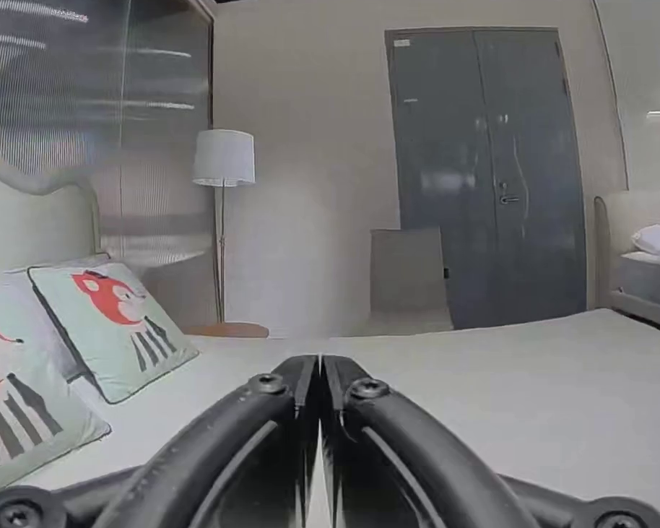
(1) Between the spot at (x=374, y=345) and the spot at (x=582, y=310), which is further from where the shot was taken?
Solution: spot at (x=582, y=310)
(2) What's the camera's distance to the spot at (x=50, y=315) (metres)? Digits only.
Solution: 0.92
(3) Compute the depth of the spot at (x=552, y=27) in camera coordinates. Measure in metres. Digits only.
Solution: 2.62
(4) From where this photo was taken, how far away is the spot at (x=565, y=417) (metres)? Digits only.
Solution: 0.69
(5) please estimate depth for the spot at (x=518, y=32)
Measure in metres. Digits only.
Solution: 2.66
